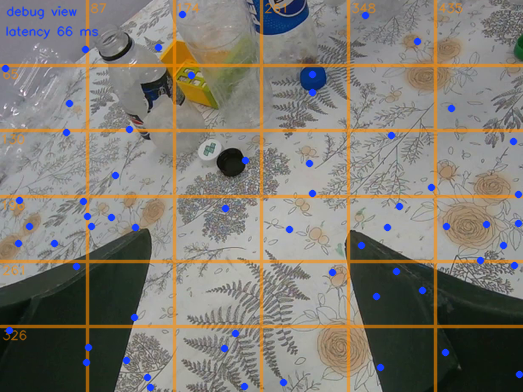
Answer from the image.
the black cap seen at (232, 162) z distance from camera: 37.2 cm
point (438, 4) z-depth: 40.2 cm
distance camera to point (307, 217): 32.4 cm
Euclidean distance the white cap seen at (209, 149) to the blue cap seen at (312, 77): 14.5 cm
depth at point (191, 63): 46.8 cm
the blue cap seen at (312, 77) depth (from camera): 38.8 cm
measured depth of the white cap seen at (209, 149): 37.7 cm
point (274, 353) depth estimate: 27.8 cm
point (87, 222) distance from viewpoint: 39.1 cm
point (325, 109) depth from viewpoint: 37.6 cm
